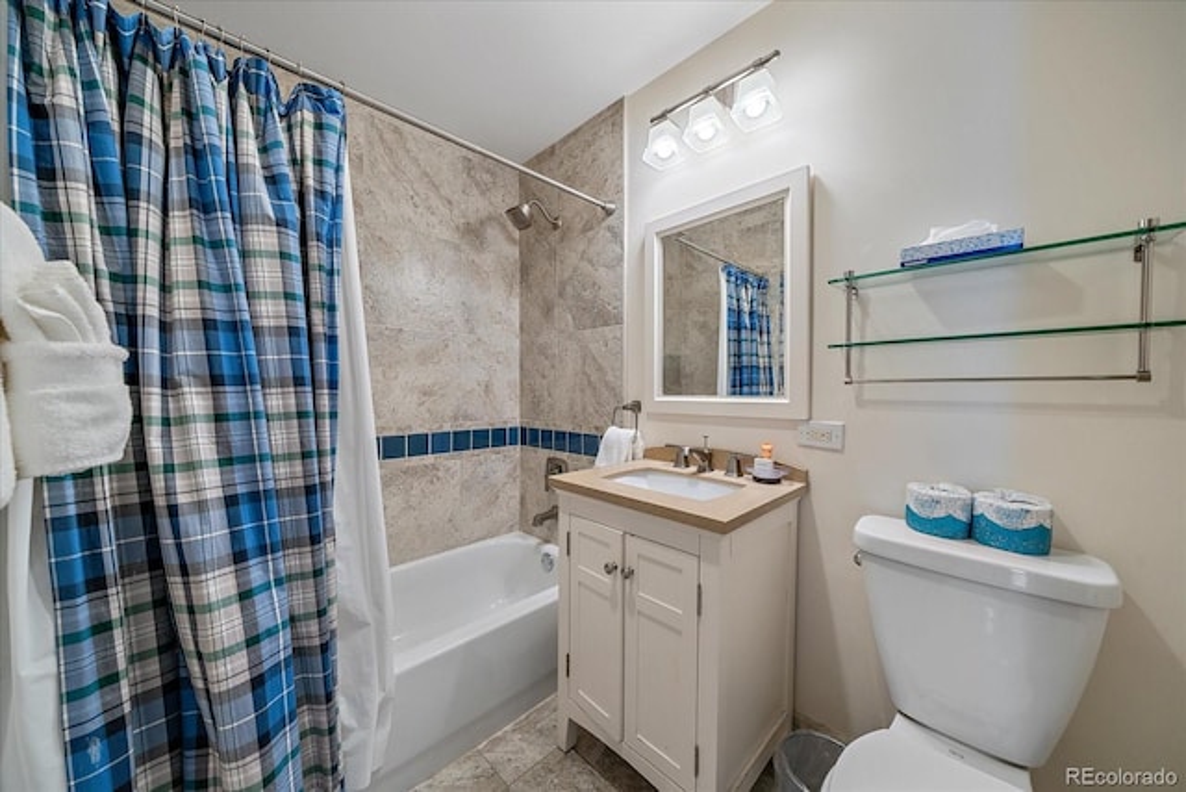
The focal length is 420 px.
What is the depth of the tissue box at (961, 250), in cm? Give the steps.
Endpoints: (900, 258), (1023, 238)
Actual span ~ 29.0 cm
Span in the image = sqrt((1023 - 900)**2 + (258 - 238)**2) = 125 px
Distance from the camera = focal length * actual span / span in the image = 420 * 29.0 / 125 = 97.4 cm
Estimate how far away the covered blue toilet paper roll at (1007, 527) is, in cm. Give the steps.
Endpoints: (971, 523), (1053, 523)
Actual span ~ 17.3 cm
Span in the image = 1053 - 971 = 82 px
Distance from the camera = focal length * actual span / span in the image = 420 * 17.3 / 82 = 88.6 cm
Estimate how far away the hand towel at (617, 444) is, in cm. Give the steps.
Endpoints: (597, 453), (640, 453)
Actual span ~ 17.2 cm
Span in the image = 640 - 597 = 43 px
Distance from the camera = focal length * actual span / span in the image = 420 * 17.2 / 43 = 168.0 cm
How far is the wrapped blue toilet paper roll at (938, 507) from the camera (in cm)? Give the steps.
Endpoints: (904, 511), (972, 511)
Actual span ~ 15.8 cm
Span in the image = 972 - 904 = 68 px
Distance from the camera = focal length * actual span / span in the image = 420 * 15.8 / 68 = 97.6 cm
